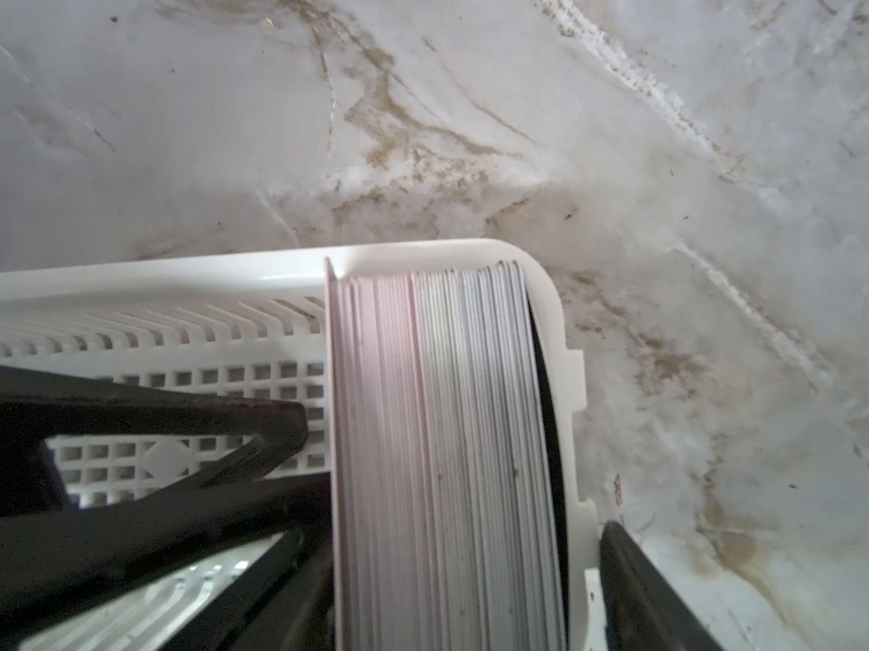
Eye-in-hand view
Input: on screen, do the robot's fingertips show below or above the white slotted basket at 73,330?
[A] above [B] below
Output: B
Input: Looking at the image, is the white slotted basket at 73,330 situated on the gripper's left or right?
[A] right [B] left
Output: B
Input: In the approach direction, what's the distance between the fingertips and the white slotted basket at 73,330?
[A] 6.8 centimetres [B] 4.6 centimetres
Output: B
